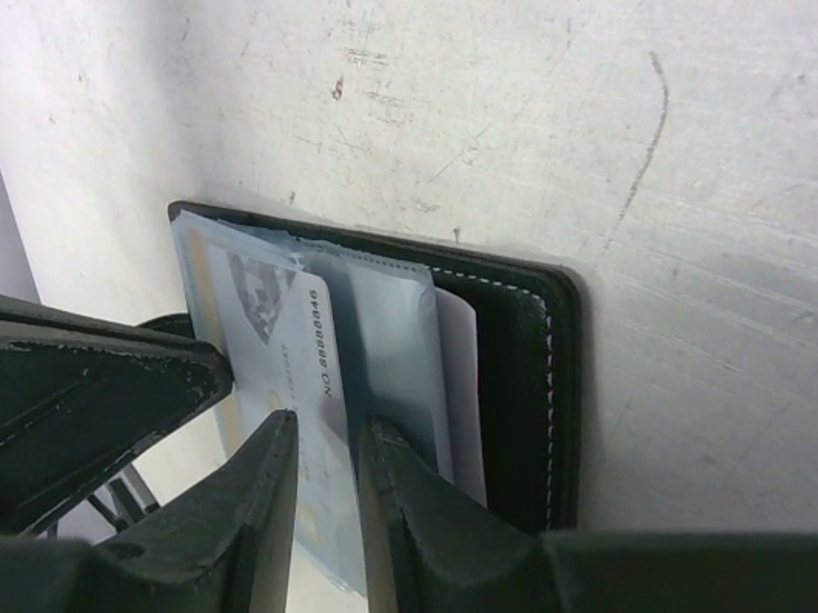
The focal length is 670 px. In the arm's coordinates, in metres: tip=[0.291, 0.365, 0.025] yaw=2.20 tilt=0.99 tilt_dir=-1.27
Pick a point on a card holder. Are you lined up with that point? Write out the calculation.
Card holder: pixel (519, 291)
Where the gripper would land, going straight down: (335, 421)
Error right in the image ≈ 0.038 m
Error up in the image ≈ 0.049 m
Image right, in the arm's axes = (cos(yaw), sin(yaw)) = (cos(2.20), sin(2.20)) = (-0.589, 0.808)
Image up, in the arm's axes = (-sin(yaw), cos(yaw)) = (-0.808, -0.589)
Move = error right * image right + error up * image up = 0.038 * (-0.589, 0.808) + 0.049 * (-0.808, -0.589) = (-0.062, 0.002) m
Goal = tip + move = (0.291, 0.365) + (-0.062, 0.002) = (0.229, 0.367) m
Distance to move = sqrt((-0.062)^2 + 0.002^2) = 0.062 m
Lined up (within 0.02 m)? 0.062 >= 0.02, so no
